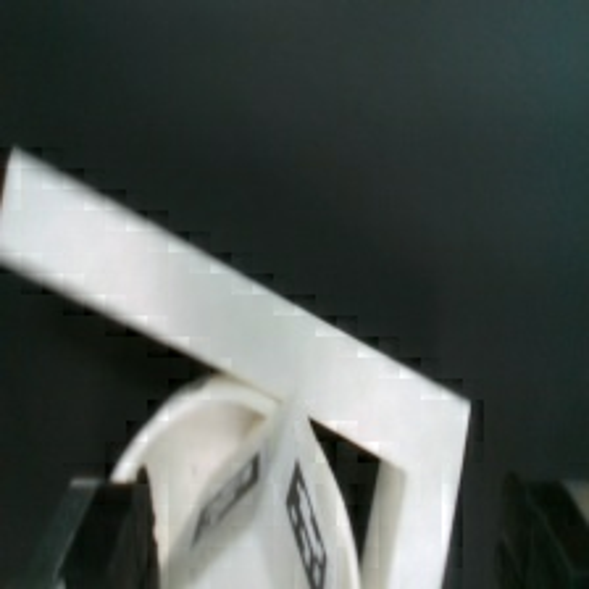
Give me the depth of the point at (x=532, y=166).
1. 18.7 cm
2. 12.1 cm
1
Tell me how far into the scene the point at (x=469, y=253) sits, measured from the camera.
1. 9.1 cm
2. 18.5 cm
2
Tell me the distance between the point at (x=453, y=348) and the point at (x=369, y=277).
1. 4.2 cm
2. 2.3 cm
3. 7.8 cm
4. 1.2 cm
1
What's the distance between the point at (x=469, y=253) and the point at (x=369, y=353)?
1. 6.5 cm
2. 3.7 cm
1
